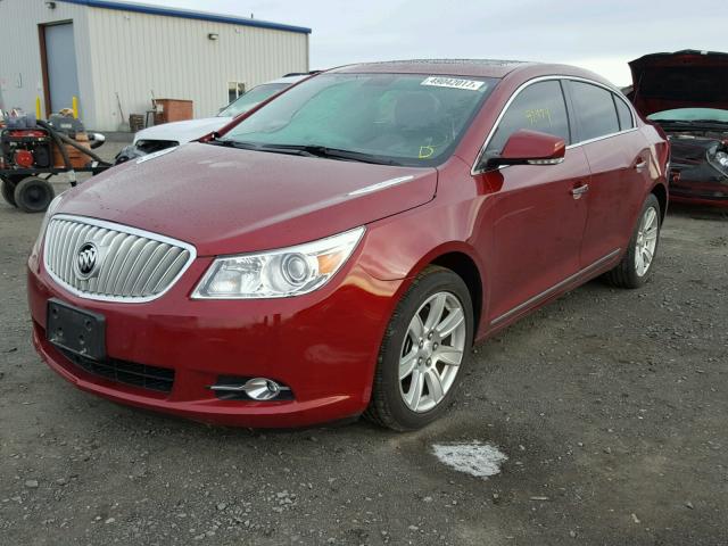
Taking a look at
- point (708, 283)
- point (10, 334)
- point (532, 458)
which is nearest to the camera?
point (532, 458)

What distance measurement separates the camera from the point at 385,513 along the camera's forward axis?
8.07ft

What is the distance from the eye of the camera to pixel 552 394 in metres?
3.50

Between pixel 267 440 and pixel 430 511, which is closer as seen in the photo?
pixel 430 511

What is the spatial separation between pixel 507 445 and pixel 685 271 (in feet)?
12.5

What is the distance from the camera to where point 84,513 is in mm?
2410

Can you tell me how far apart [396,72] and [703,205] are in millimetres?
6097

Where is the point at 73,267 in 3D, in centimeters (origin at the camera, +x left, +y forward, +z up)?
(115, 273, 2)

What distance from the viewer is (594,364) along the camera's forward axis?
390 cm

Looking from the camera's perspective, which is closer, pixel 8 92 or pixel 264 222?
pixel 264 222

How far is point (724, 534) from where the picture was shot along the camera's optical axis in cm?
241

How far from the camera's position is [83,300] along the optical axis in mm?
2627

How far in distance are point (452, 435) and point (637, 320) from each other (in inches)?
87.9

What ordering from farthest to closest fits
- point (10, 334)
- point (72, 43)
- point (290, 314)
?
point (72, 43) → point (10, 334) → point (290, 314)

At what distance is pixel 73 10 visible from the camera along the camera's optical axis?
20031mm

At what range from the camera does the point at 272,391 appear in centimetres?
257

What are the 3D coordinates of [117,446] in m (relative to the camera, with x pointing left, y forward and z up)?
(1.01, 2.84, -0.71)

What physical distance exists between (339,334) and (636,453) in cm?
142

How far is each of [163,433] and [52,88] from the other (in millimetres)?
21748

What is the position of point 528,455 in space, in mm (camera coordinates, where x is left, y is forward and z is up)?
(-687, 2895, -763)

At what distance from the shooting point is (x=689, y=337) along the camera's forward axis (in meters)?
4.38

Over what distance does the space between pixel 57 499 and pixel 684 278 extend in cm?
506
